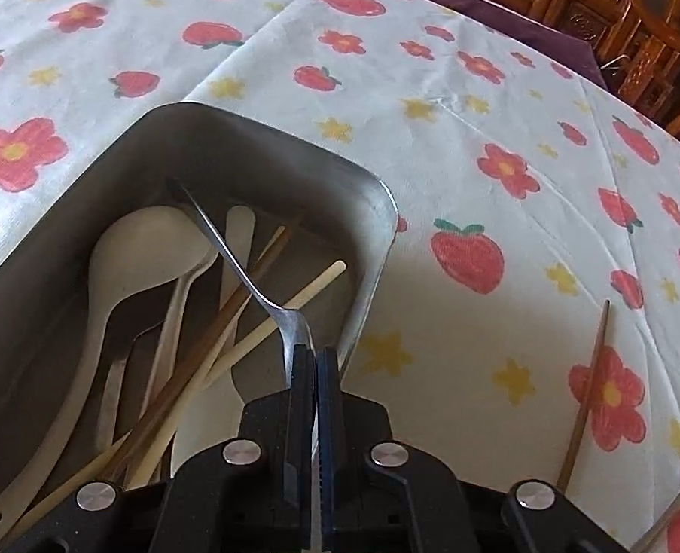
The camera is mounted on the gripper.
**Work out how far pixel 232,59 is from the camera's viewpoint. Reply in plain English.**
Pixel 232,59 sits about 12.6in away.

**From the camera, how far is the metal utensil at pixel 233,259? Reply in plain English.**
8.0in or so.

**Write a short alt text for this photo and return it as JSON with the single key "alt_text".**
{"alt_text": "A black gripper holds a metal utensil over a tray of spoons and chopsticks on a patterned tablecloth"}

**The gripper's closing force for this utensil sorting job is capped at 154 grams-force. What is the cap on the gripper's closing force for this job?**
154 grams-force

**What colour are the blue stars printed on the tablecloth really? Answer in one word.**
Yellow

**How far does the camera sit from the white serving spoon at pixel 143,251? Reply in plain English.**
6.9in.

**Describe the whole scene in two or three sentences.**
A black gripper is holding a shiny metal utensil above a grey metal tray containing white spoons and chopsticks. The tray sits on a table covered by a white cloth printed with strawberries, pink flowers and yellow stars. More brown sticks lie on the cloth to the right, and carved wooden furniture shows in the top right corner.

**Range to the brown chopstick at pixel 587,394? Reply in plain English.**
9.1in, roughly.

